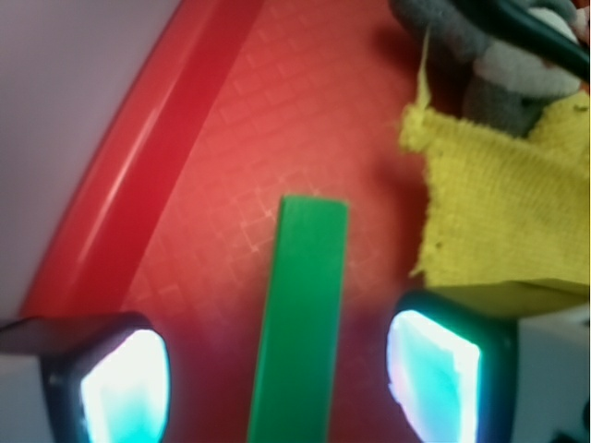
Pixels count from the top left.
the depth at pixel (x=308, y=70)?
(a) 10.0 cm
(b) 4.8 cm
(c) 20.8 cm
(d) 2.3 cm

a

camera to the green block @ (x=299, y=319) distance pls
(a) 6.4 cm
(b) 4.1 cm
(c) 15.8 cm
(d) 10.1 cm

a

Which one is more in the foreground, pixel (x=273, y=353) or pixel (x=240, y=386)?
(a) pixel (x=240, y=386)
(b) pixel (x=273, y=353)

b

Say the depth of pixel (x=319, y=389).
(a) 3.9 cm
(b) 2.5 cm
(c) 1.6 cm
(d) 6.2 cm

d

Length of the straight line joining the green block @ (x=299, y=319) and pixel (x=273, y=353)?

0.9 cm.

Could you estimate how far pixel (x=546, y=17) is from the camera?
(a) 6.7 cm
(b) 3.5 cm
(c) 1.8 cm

a

